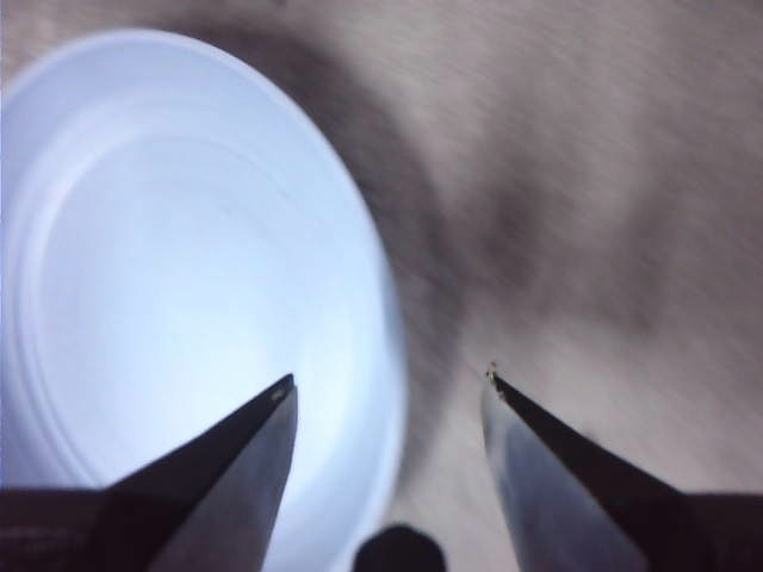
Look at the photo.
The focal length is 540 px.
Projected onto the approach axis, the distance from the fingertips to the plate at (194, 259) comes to 3.0 in.
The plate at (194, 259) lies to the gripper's left.
